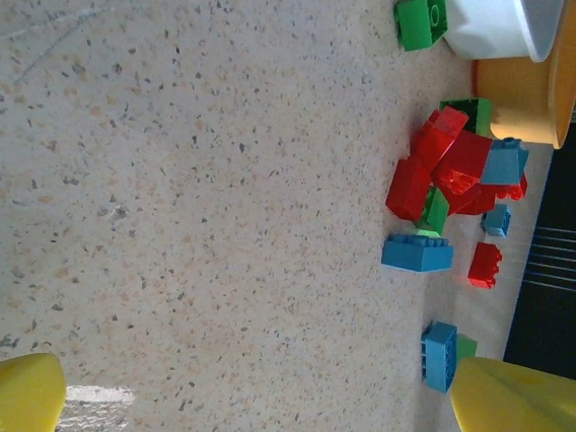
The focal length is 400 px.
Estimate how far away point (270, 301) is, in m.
0.218
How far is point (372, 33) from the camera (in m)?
0.253
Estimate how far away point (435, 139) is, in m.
0.291
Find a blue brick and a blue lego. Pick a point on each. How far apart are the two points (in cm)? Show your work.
Blue brick: pixel (496, 221), depth ~ 46.7 cm
Blue lego: pixel (408, 252), depth ~ 29.1 cm
Difference in the image plane ~ 17.8 cm
Depth difference = 46.7 - 29.1 = 17.6 cm
Distance = sqrt(difference in the image plane**2 + depth difference**2) = sqrt(17.8**2 + 17.6**2) = 25.0 cm
